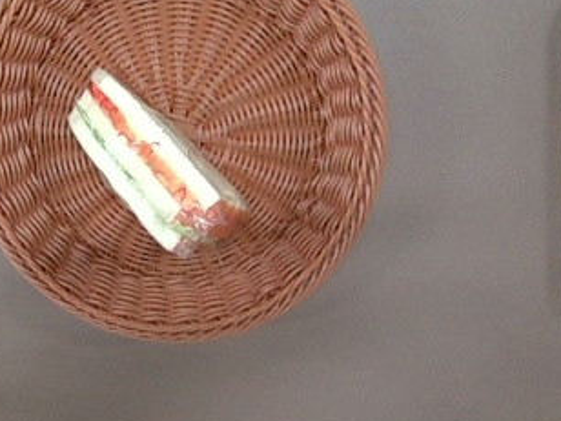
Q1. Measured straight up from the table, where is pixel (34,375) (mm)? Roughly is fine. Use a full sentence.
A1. Relative to the table, the height of pixel (34,375) is 0 mm.

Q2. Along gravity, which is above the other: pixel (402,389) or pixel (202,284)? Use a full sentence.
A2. The one that's higher is pixel (202,284).

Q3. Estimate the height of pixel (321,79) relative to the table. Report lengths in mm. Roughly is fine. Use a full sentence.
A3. Pixel (321,79) is 17 mm above the table.

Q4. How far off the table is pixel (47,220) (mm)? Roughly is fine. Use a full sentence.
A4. Pixel (47,220) is 21 mm above the table.

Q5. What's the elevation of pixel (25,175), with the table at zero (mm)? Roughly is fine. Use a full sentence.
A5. Pixel (25,175) is 22 mm above the table.

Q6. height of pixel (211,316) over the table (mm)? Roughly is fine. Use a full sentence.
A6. Relative to the table, the height of pixel (211,316) is 48 mm.

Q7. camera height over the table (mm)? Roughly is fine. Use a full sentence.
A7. The camera is 556 mm above the table.

